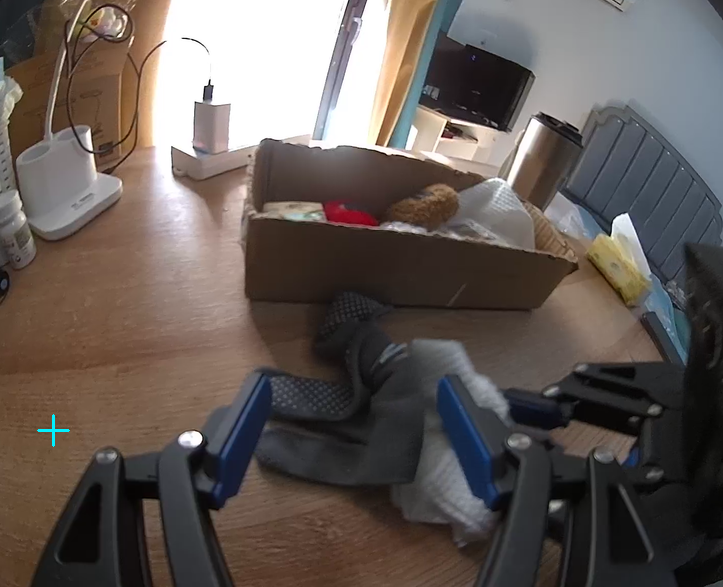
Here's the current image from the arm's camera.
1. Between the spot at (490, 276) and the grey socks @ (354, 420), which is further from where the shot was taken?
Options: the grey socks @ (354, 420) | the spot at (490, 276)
the spot at (490, 276)
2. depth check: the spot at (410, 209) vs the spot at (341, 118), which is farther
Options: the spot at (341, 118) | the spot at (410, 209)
the spot at (341, 118)
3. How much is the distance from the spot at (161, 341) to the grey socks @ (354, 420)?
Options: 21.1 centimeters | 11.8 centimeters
11.8 centimeters
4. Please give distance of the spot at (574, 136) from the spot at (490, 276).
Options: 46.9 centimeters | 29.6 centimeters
29.6 centimeters
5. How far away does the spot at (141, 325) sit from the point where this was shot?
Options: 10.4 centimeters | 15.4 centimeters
15.4 centimeters
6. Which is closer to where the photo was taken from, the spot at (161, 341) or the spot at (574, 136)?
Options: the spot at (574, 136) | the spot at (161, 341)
the spot at (161, 341)
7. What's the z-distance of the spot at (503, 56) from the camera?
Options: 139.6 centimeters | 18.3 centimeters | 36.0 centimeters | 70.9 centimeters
139.6 centimeters
